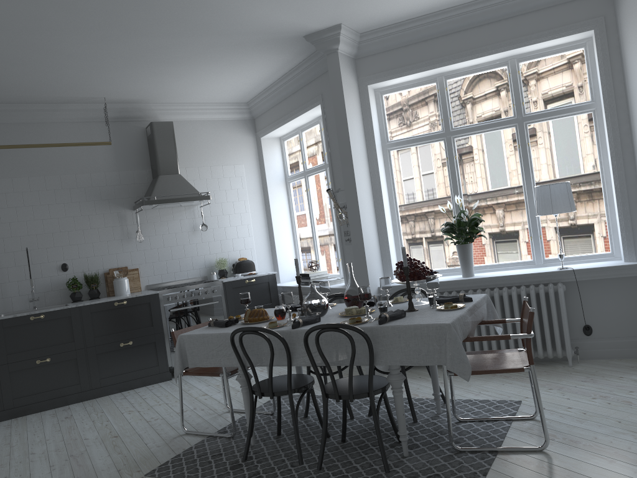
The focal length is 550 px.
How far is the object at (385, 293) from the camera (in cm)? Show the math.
Edge pixels: (386, 276), (386, 307)
True span ≈ 22.5 cm
Apparent span = 307 - 276 = 31 px
Depth = focal length · true span / apparent span = 550 · 22.5 / 31 = 399.2 cm
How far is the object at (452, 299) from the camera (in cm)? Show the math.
Edge pixels: (436, 301), (472, 298)
True span ≈ 24.9 cm
Apparent span = √((472 - 436)² + (301 - 298)²) = 36 px
Depth = focal length · true span / apparent span = 550 · 24.9 / 36 = 380.4 cm
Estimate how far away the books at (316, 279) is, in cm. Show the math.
Edge pixels: (301, 278), (328, 279)
True span ≈ 33.8 cm
Apparent span = √((328 - 301)² + (279 - 278)²) = 27 px
Depth = focal length · true span / apparent span = 550 · 33.8 / 27 = 688.5 cm
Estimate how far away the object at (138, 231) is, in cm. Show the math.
Edge pixels: (138, 212), (138, 242)
True span ≈ 36.4 cm
Apparent span = 242 - 212 = 30 px
Depth = focal length · true span / apparent span = 550 · 36.4 / 30 = 667.3 cm
